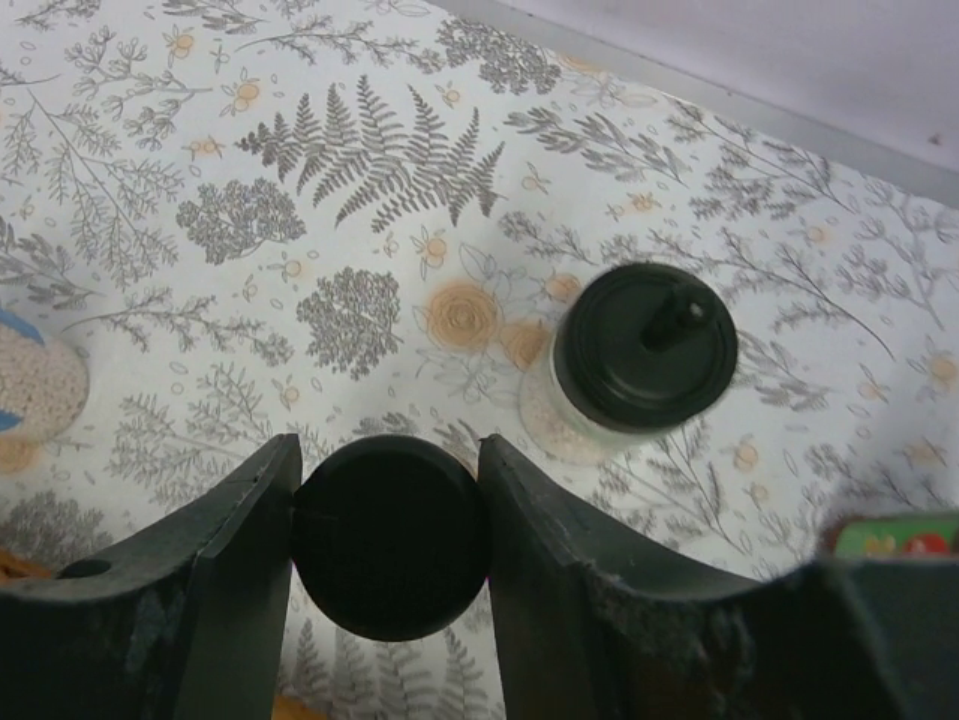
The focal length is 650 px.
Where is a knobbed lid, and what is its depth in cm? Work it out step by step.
Pixel: (649, 344)
Endpoints: (578, 300), (714, 401)
Apparent span = √((714 - 578)² + (401 - 300)²) = 169 px
Actual span ≈ 5.9 cm
Distance from the camera = focal length · actual span / apparent span = 650 · 5.9 / 169 = 22.7 cm
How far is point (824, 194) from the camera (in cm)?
36.4
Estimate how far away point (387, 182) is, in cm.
37.6
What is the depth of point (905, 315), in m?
0.344
